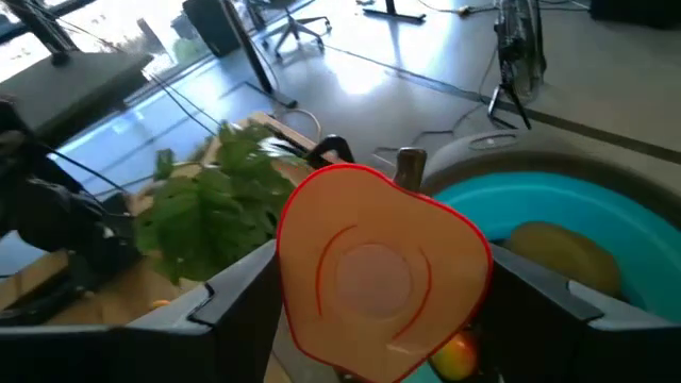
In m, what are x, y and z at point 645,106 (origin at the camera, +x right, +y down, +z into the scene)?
(1.383, -0.393, 1.580)

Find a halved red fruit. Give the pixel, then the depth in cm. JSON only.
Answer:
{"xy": [379, 265], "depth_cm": 8.7}

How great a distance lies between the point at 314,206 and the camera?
89mm

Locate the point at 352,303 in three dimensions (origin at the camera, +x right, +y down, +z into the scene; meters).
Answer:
(0.001, 0.029, 0.089)

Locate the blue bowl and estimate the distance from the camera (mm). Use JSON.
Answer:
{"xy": [553, 207], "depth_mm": 238}

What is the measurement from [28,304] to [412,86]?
2099 mm

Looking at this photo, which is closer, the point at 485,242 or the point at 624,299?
the point at 485,242

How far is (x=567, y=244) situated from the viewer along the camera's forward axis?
216 mm

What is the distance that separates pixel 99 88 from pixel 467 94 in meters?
1.796

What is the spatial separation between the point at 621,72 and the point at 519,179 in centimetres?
209.5

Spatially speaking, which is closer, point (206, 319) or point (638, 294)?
point (206, 319)

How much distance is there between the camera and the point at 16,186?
1.513 feet

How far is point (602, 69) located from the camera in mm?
1824

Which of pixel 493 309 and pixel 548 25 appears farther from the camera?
pixel 548 25

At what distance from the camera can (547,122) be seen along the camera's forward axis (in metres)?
1.674

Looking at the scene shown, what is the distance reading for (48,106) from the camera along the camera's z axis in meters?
0.823

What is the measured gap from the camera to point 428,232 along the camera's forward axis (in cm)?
8.5

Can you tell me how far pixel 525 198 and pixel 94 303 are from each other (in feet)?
2.091

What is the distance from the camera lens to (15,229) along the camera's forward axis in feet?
1.558
